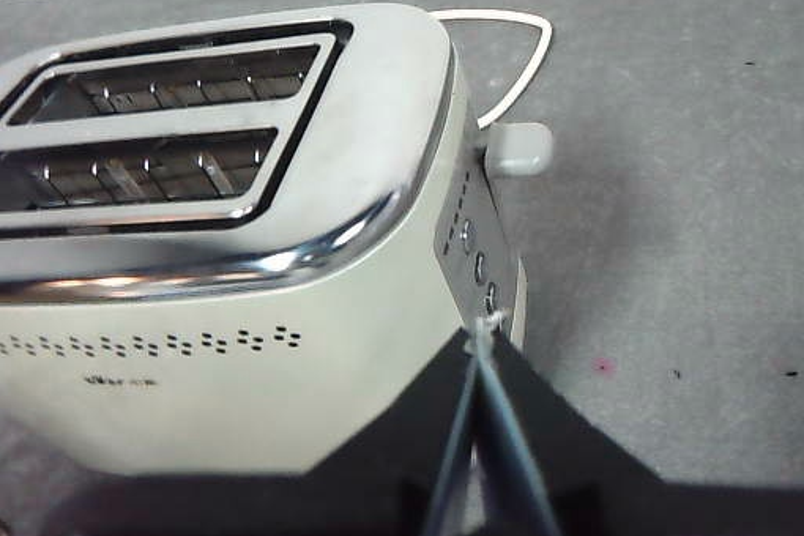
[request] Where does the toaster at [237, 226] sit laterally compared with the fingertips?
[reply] Left: 3.2 in
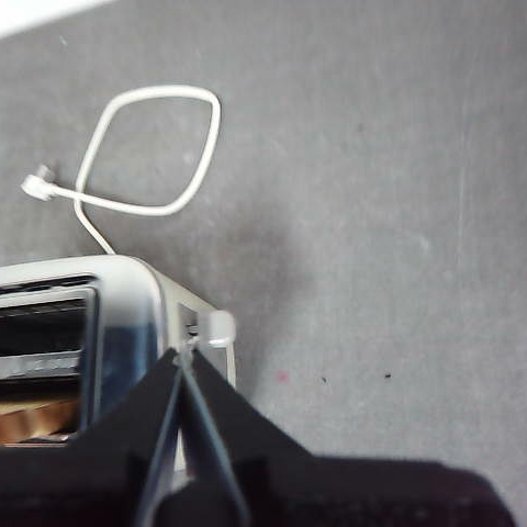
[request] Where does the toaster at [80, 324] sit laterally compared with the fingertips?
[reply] Left: 3.2 in
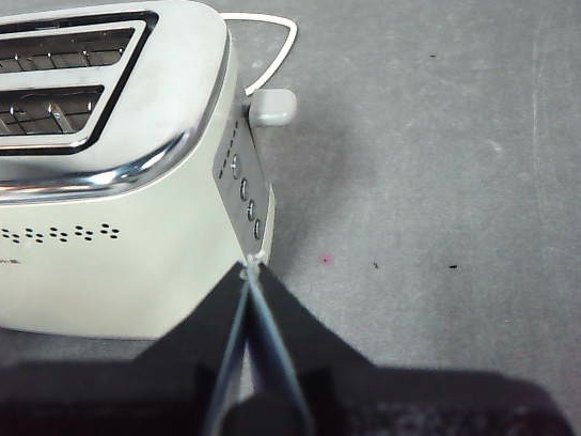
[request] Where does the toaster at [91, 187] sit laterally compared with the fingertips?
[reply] Left: 2.9 in
